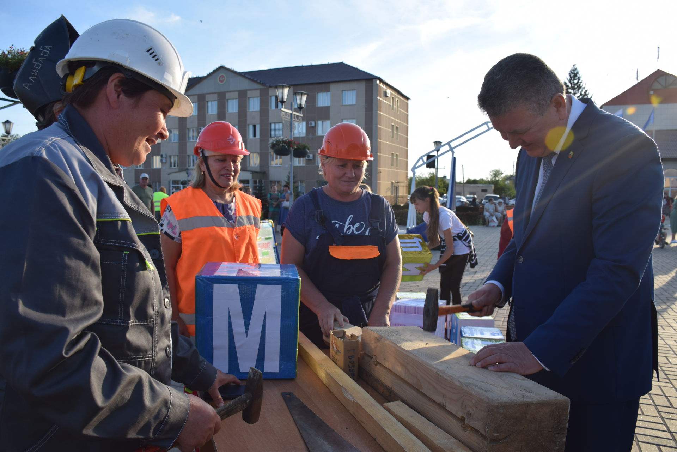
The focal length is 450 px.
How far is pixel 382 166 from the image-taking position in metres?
44.5

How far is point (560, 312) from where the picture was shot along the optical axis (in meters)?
1.59

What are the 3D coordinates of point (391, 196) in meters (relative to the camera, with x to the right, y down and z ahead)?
(5.55, -3.15, 47.09)

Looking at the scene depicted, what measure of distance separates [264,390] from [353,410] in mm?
472

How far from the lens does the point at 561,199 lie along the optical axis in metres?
1.77

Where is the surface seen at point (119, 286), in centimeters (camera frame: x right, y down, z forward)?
(-56, 16, 115)

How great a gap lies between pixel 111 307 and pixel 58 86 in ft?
3.88

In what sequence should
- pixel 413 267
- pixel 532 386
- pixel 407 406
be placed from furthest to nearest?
pixel 413 267
pixel 407 406
pixel 532 386

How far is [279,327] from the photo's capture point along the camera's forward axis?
1.95 meters

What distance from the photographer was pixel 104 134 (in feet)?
4.27

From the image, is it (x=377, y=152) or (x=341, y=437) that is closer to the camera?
(x=341, y=437)

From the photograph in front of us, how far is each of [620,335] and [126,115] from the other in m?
1.90

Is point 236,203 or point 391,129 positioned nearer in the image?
point 236,203

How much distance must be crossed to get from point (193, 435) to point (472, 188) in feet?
204

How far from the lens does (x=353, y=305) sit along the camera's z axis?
2.65 m

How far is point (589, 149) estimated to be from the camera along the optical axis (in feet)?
5.67

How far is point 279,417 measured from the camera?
168 cm

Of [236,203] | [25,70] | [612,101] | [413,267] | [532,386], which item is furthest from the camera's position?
[612,101]

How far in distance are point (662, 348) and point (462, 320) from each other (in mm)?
3502

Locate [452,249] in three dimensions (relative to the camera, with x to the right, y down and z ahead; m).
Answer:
(1.66, 0.35, 6.50)

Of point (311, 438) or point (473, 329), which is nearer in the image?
point (311, 438)

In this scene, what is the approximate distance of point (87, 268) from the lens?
1021 mm

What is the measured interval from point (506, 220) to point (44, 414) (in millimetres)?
5934
